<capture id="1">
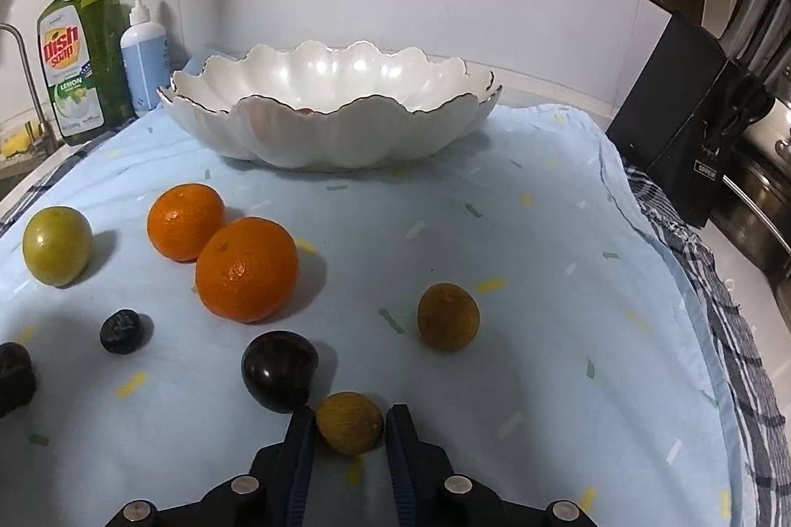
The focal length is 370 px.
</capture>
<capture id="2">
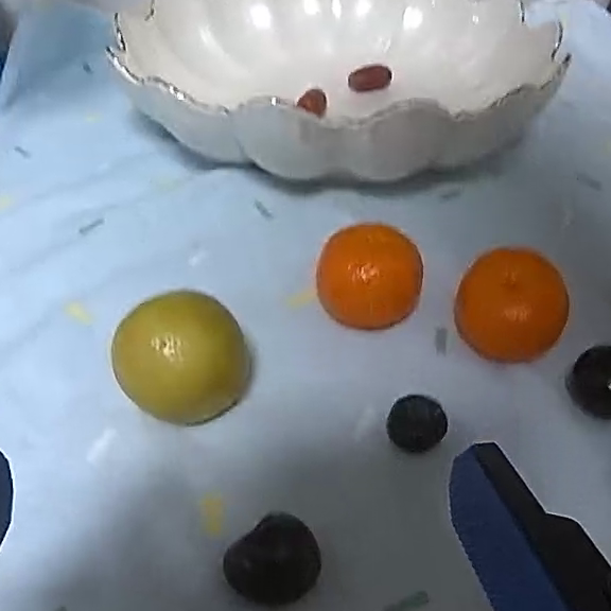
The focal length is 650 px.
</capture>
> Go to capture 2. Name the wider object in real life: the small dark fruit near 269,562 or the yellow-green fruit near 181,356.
yellow-green fruit
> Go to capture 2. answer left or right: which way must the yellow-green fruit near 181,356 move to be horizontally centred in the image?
right
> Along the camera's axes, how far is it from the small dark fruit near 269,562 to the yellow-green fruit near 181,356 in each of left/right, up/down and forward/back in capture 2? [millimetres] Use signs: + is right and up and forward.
[-27, 55, 42]
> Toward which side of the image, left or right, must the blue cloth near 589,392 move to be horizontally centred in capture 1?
left
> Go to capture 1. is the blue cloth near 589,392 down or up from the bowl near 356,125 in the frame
down
